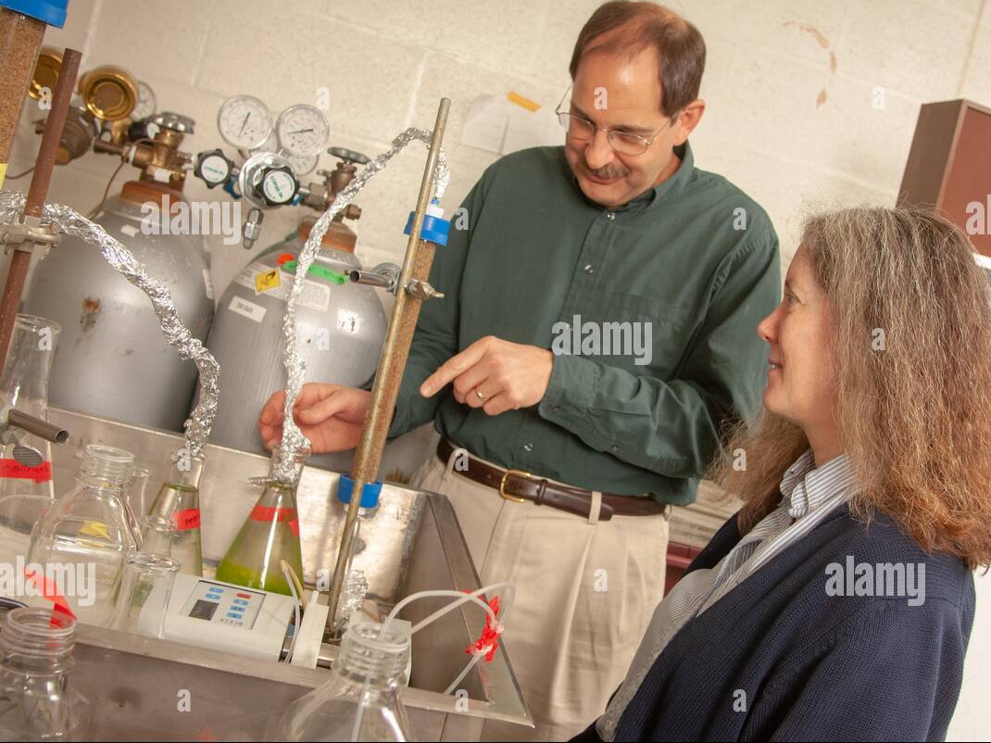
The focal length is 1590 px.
From one end to the other, the rusty metal rod located at (388, 363) is roughly 2 ft.
Comparing the man's eyeglasses located at (610, 134) and the clear glass bottle located at (89, 535), the one that measures more along its longest axis is the clear glass bottle.
Between the rusty metal rod located at (388, 363) and the man's eyeglasses located at (610, 134), the one closer to the camera is the rusty metal rod.
